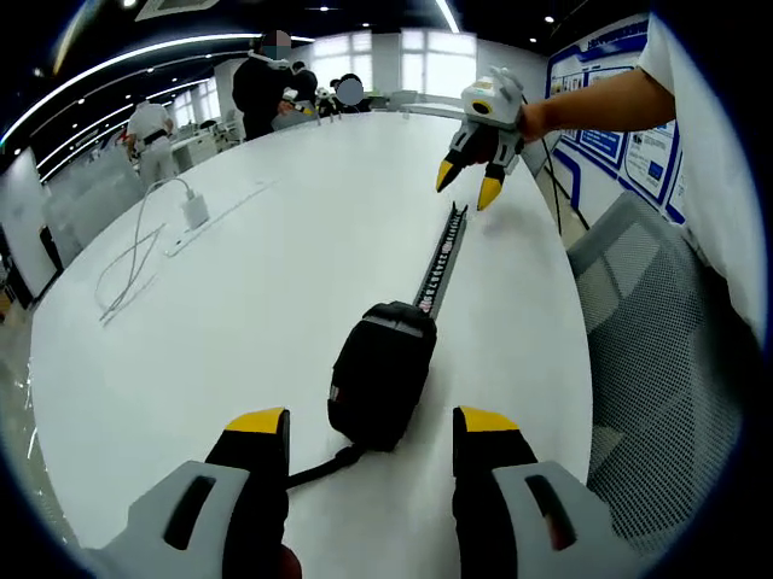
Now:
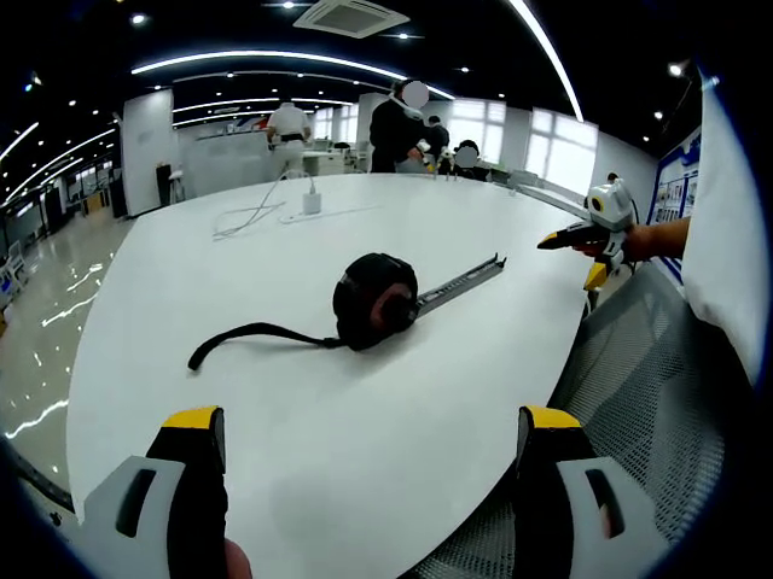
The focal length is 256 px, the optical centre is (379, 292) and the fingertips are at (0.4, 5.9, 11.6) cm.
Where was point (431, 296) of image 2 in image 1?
[424, 303]
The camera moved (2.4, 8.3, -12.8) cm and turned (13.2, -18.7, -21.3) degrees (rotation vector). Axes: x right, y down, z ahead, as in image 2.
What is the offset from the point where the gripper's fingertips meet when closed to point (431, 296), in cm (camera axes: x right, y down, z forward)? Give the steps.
Match in image 1: (424, 303)
Lens distortion: small
With the camera's turn undone = (424, 303) rotated by (-13.2, 18.7, 21.3) degrees = (501, 404)
Disparity in y = 404 − 296 = 108 px
Pixels from centre = 404 − 292 = 112 px
Depth = (focal length × move down − pixels from centre × move ahead) ÷ disparity = (256 × 8.3 − 112 × (-12.8)) ÷ 108 = (2124.8 − (-1433.6)) ÷ 108 = 3558.4 ÷ 108 = 32.9 cm
Right of the camera = (x − centre x) × depth ÷ focal length = (431 − 379) × 32.9 ÷ 256 = 6.7 cm
Down from the camera = (y − centre y) × depth ÷ focal length = (296 − 292) × 32.9 ÷ 256 = 0.5 cm
Offset = (right, down, depth) − fingertips = (6.7, 0.5, 32.9) − (0.4, 5.9, 11.6) = (6.3, -5.4, 21.3) cm
Would closing now pinch that exact spot? no
